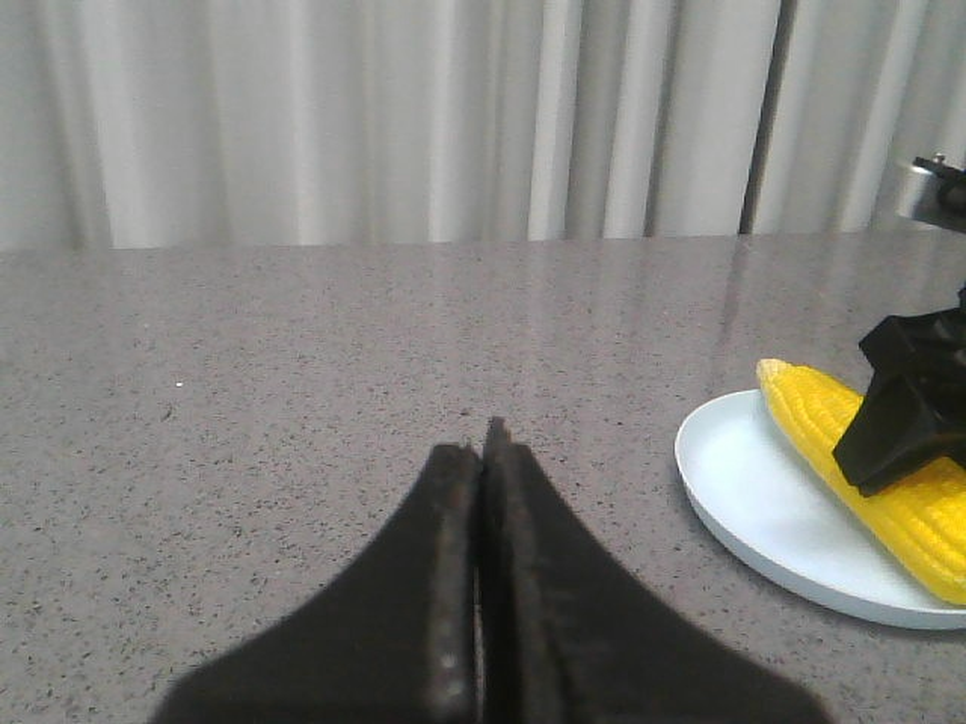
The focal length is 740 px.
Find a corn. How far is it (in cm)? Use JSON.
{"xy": [916, 516], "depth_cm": 33.2}
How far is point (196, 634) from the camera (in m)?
0.304
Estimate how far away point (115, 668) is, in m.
0.288
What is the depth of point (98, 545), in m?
0.349
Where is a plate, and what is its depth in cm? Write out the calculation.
Location: (756, 493)
Edges: (690, 415), (890, 625)
Size in the image = √((890 - 690)² + (625 - 415)²) = 290 px
Actual size ≈ 14.6 cm
Depth = focal length × actual size / size in the image = 740 × 14.6 / 290 = 37.3 cm
